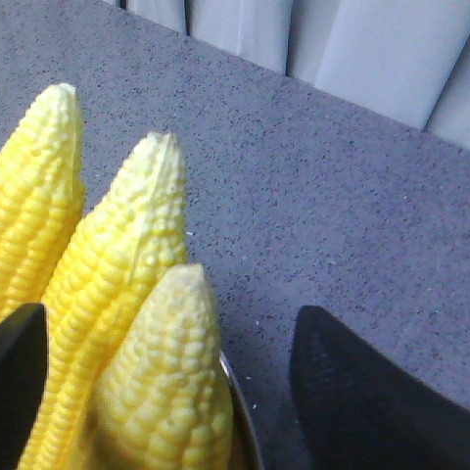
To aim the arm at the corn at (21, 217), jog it 5.0 cm to the left and 1.4 cm up.
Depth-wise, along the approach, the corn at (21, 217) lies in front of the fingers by 5.0 cm.
